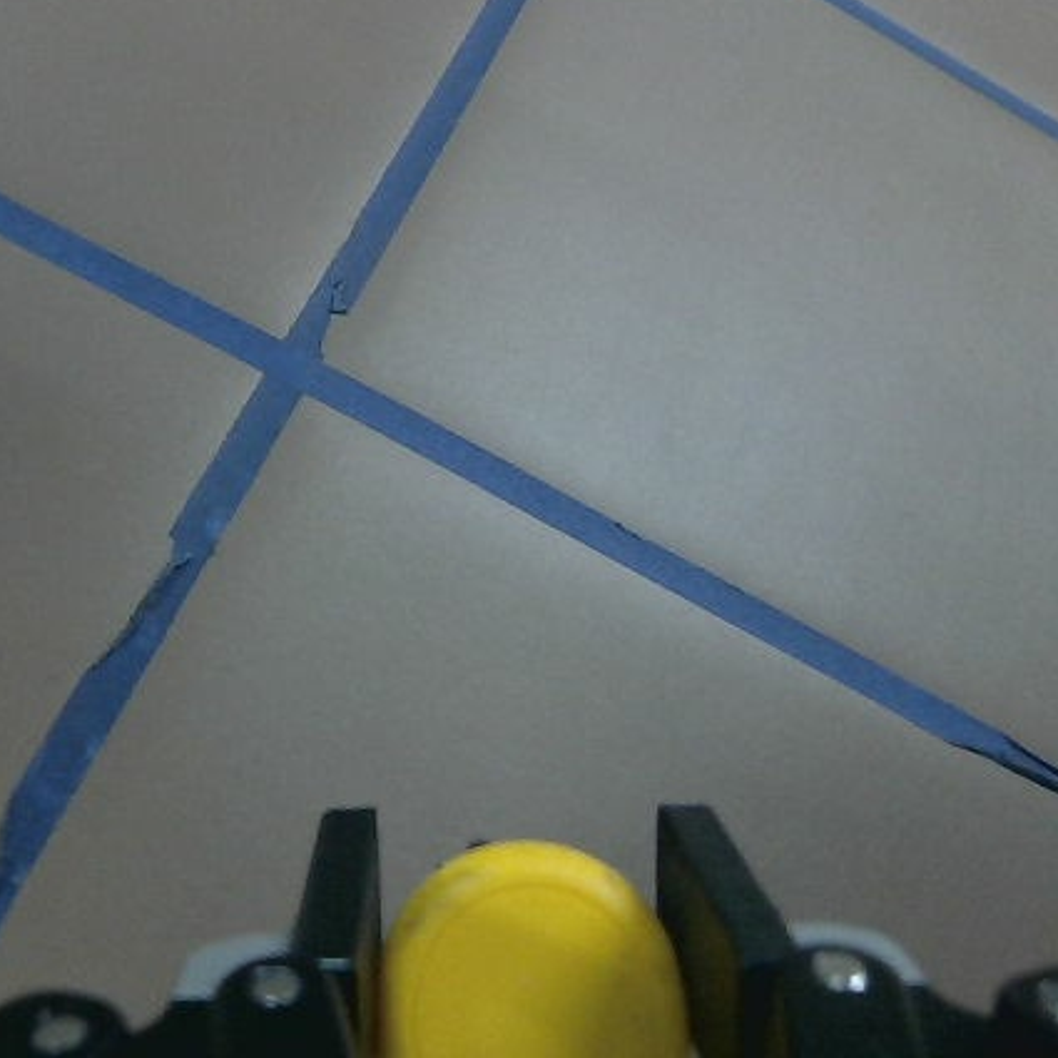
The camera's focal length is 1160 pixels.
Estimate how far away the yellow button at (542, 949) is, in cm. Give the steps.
Real span ~ 3.0 cm
Edge pixels: (387, 949), (670, 949)
Apparent span = 670 - 387 = 283 px
Depth = focal length * real span / apparent span = 1160 * 3.0 / 283 = 12.3 cm
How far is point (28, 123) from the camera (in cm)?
27.5
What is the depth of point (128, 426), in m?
0.25
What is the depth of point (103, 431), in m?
0.25
